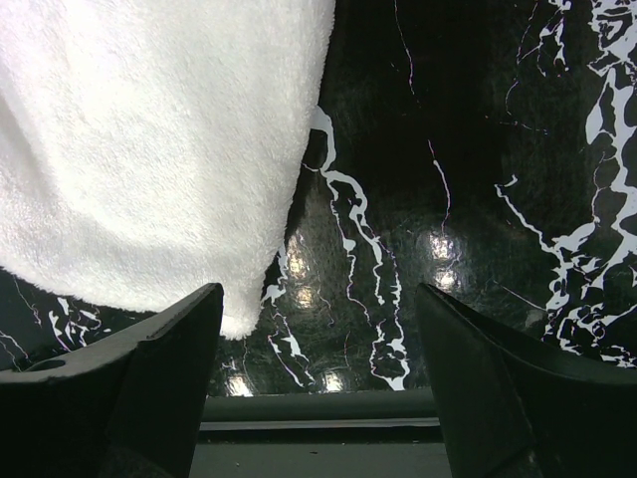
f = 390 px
Operator: Of the two, the spot at (148, 261) and the spot at (173, 446), which one is farther back? Answer in JSON.
Robot: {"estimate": "spot at (148, 261)"}
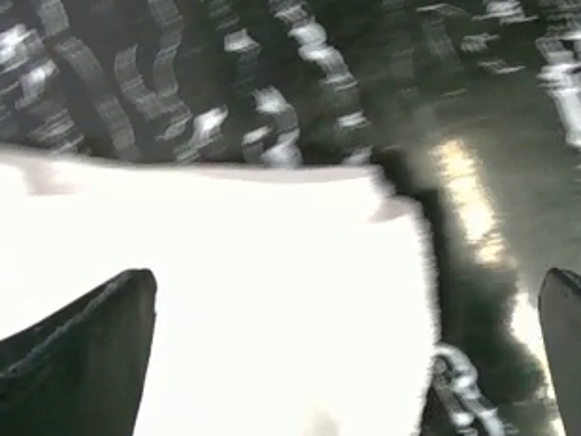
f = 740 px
Operator: Of the two, the spot at (108, 55) and the spot at (421, 178), which one is farther back? Answer in JSON.
Robot: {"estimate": "spot at (108, 55)"}
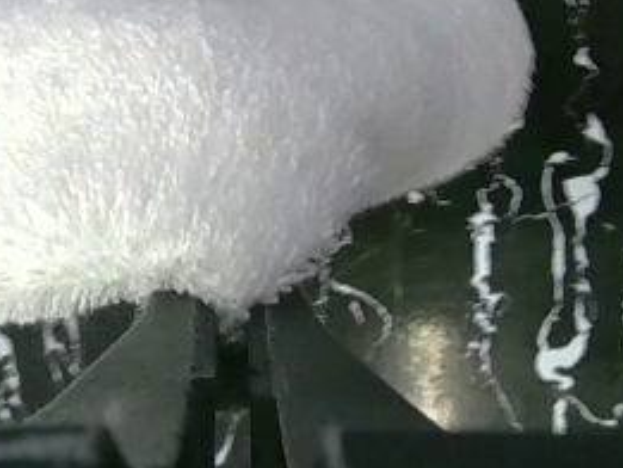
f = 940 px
Operator: Of the two, the spot at (292, 399) and the spot at (600, 380), which one is farther back? Answer in JSON.
Robot: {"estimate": "spot at (600, 380)"}
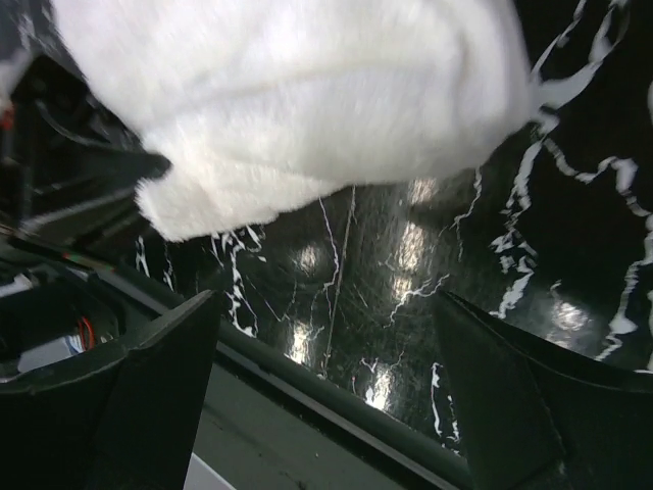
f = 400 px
Operator: Of the two, the spot at (219, 235) and the spot at (530, 164), which one is farther back? Answer in JSON.
Robot: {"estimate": "spot at (219, 235)"}
